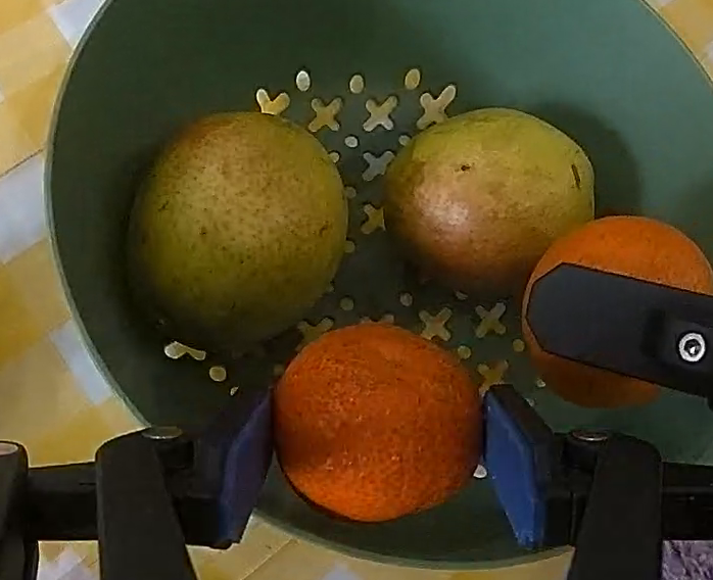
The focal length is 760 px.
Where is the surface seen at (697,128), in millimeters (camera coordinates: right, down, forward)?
(109, -50, 222)

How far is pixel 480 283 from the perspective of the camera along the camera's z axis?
0.230 meters

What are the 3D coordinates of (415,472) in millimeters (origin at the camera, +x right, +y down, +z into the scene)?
(10, 32, 131)

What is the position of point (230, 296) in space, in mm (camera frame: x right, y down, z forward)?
(-32, 2, 190)

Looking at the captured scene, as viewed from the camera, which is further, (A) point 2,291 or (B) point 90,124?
(A) point 2,291

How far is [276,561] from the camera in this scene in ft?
0.713

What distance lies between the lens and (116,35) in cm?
18.0

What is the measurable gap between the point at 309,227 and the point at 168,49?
0.213 ft

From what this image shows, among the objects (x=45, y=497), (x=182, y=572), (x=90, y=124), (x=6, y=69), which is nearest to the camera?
(x=182, y=572)

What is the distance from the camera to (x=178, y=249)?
186 mm

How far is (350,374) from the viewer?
0.134 meters

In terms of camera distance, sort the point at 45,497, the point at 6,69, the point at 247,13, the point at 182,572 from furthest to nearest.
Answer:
the point at 6,69
the point at 247,13
the point at 45,497
the point at 182,572

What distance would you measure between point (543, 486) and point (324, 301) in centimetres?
15.5

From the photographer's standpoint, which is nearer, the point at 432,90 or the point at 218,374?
the point at 218,374

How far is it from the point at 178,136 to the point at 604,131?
0.147 metres

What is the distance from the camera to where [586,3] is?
9.18 inches

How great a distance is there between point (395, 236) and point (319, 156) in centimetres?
4.5

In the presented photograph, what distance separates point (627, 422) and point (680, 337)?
100mm

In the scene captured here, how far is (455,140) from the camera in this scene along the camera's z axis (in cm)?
22.3

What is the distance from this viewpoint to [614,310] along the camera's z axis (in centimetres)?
12.4

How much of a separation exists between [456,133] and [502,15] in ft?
0.195

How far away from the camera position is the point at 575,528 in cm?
9.8

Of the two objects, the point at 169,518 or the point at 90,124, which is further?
the point at 90,124
